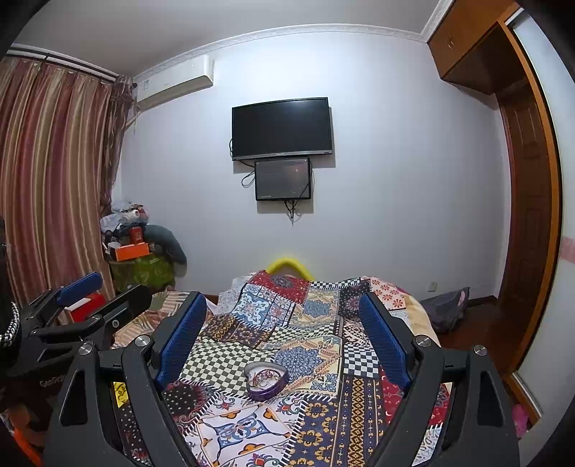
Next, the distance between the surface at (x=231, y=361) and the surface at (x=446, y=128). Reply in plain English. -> Going straight from the surface at (x=231, y=361) to the surface at (x=446, y=128) covers 6.6 ft.
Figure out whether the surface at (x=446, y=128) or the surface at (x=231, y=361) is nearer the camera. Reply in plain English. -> Measured from the camera, the closer of the surface at (x=231, y=361) and the surface at (x=446, y=128) is the surface at (x=231, y=361).
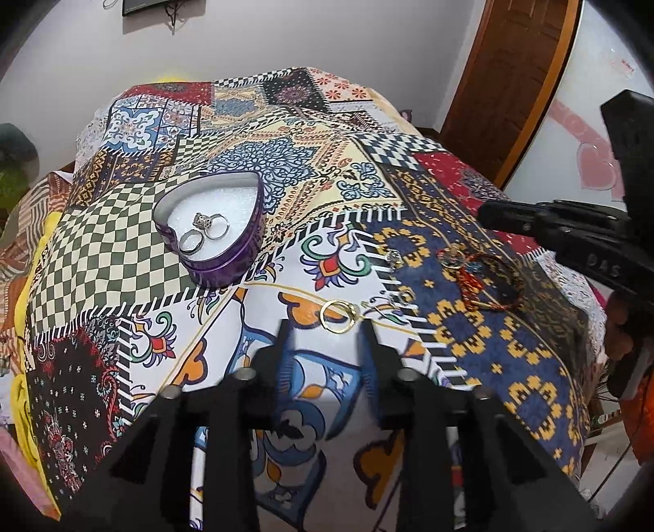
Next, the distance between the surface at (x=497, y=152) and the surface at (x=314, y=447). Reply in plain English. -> Going straight from the surface at (x=497, y=152) to the surface at (x=314, y=447) covers 6.4 ft.
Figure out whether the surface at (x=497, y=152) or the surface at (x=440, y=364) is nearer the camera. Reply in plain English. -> Measured from the camera, the closer of the surface at (x=440, y=364) and the surface at (x=497, y=152) is the surface at (x=440, y=364).
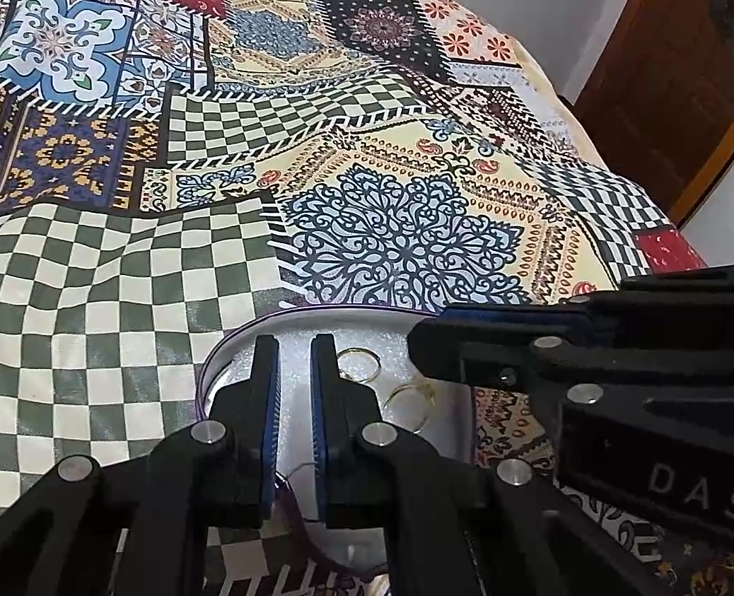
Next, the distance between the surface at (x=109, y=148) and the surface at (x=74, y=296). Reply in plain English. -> Going straight from the surface at (x=109, y=148) to the surface at (x=74, y=296) covers 0.4 ft.
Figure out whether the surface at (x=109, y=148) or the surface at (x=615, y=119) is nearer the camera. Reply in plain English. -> Measured from the camera, the closer of the surface at (x=615, y=119) and the surface at (x=109, y=148) is the surface at (x=109, y=148).
